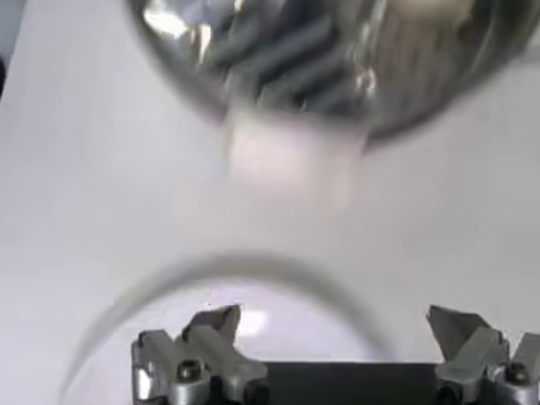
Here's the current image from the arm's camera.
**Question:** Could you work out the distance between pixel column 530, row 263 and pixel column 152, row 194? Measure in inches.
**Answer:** about 15.4 in

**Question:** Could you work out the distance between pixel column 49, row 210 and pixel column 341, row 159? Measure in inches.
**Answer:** about 11.9 in

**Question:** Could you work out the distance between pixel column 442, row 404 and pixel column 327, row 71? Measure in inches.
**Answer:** about 10.4 in

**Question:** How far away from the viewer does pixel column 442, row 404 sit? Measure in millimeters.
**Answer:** about 143 mm

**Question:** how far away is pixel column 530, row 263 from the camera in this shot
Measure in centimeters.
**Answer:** about 49.7 cm

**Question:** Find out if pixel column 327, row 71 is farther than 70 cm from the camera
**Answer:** no

